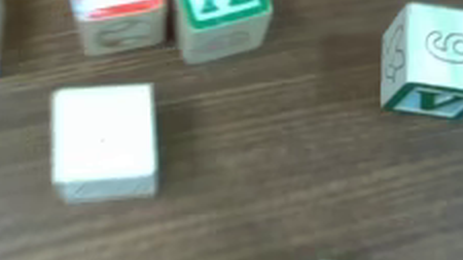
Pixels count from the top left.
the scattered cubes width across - 3.4 cm
